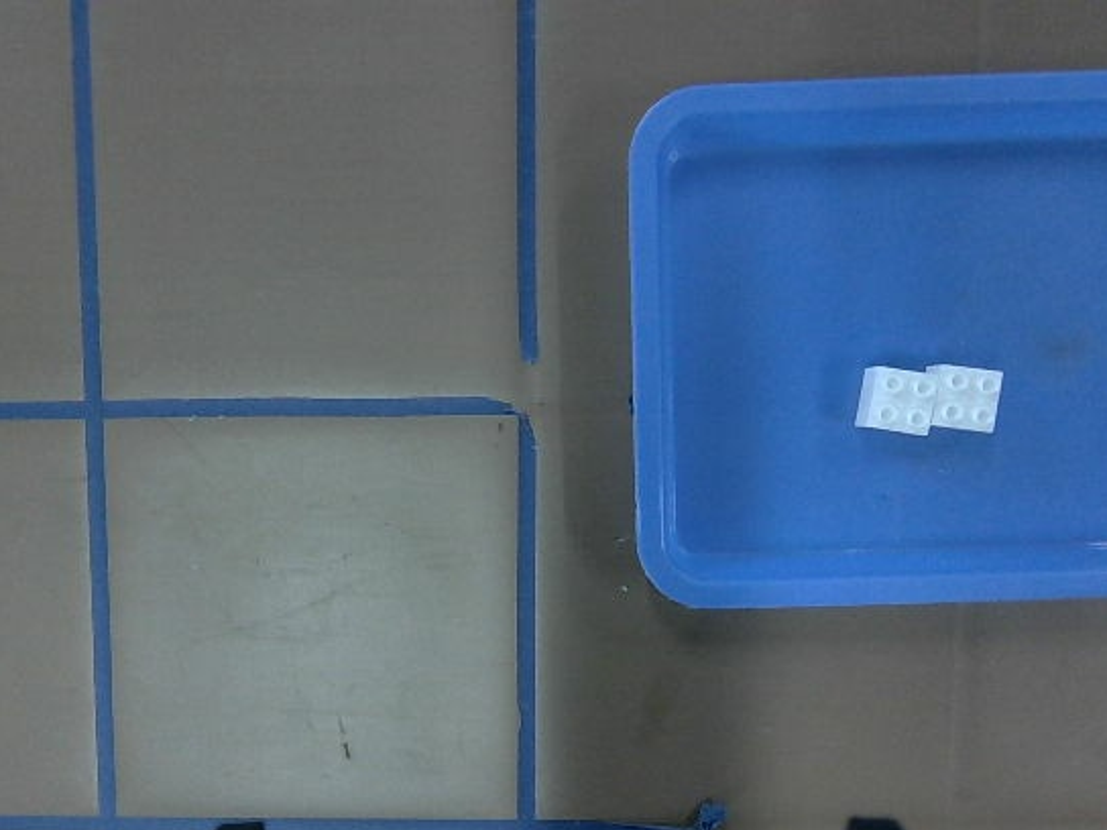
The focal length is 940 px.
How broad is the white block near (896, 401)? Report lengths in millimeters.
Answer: 36 millimeters
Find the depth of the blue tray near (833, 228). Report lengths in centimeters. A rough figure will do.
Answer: 50 centimeters
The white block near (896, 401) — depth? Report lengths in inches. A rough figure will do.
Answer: 19 inches
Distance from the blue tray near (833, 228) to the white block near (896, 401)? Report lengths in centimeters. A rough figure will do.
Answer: 10 centimeters
